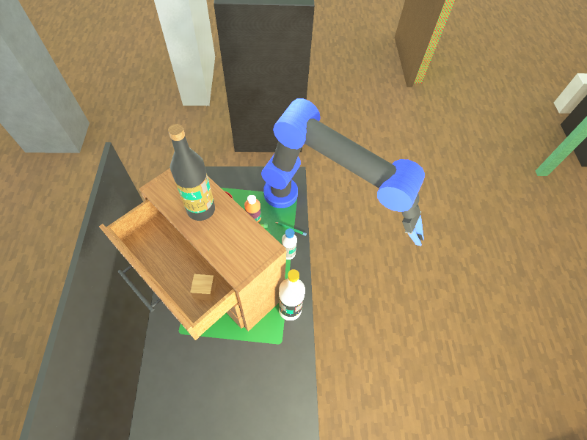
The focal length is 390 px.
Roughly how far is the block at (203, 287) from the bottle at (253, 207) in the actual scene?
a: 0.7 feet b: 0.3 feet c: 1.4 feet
c
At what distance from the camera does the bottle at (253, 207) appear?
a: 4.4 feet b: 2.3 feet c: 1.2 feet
a
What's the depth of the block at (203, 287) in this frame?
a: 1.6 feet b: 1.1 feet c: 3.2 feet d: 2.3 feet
c
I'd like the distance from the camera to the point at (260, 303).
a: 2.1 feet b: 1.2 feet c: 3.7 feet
c
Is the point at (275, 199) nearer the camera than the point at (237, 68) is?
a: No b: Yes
b
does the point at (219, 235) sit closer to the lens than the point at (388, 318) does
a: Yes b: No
a
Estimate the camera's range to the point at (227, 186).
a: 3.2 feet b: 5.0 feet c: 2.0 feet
b
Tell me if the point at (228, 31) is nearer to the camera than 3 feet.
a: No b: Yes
a
